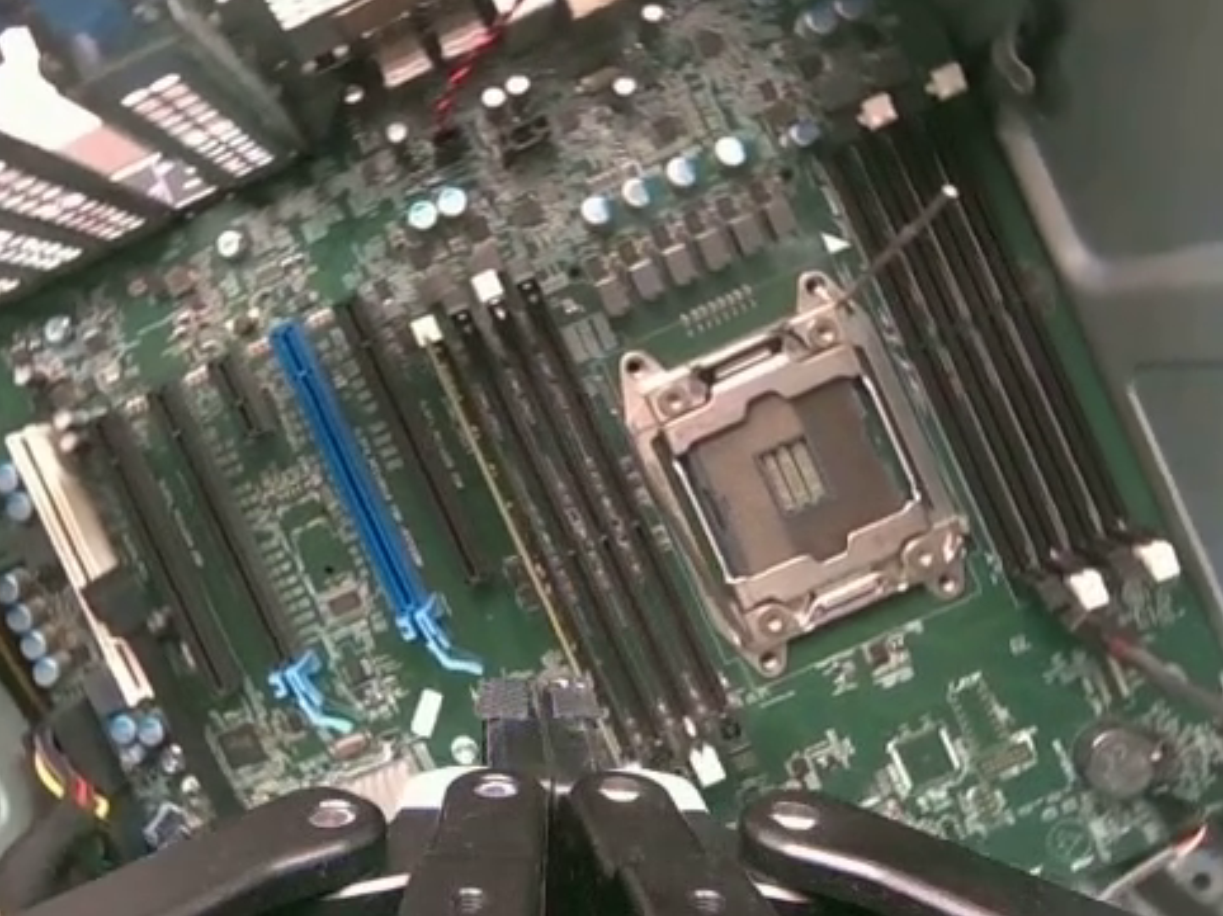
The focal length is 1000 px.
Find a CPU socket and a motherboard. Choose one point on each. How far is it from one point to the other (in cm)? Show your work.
CPU socket: at (782, 450), depth ~ 28.9 cm
Motherboard: at (643, 381), depth ~ 29.0 cm
Offset across the image ~ 4.5 cm
Depth offset = 29.0 - 28.9 = 0.1 cm
Distance = sqrt(offset across the image**2 + depth offset**2) = sqrt(4.5**2 + 0.1**2) = 4.5 cm
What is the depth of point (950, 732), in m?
0.292
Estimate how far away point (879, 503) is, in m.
0.287
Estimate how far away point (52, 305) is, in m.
0.301
